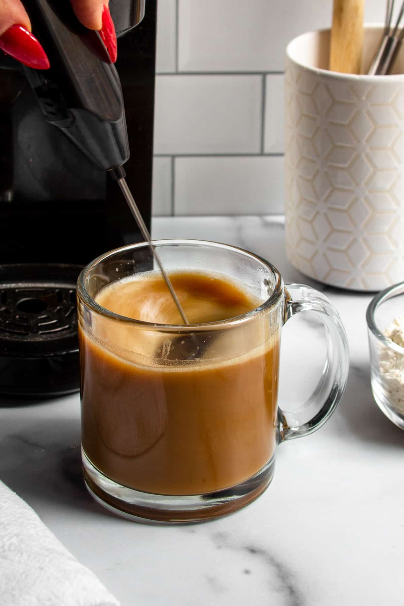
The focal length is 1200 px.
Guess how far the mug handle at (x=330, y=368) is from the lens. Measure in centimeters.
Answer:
Approximately 51.6 centimeters.
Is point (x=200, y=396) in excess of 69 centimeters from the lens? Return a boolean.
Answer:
False
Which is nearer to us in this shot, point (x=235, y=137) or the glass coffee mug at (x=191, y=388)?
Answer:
The glass coffee mug at (x=191, y=388), it seems.
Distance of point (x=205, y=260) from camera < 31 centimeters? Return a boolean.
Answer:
False
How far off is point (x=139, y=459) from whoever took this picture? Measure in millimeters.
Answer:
The depth is 468 millimeters.
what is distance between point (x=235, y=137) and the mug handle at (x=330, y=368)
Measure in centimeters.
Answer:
Looks like 24.9 centimeters.
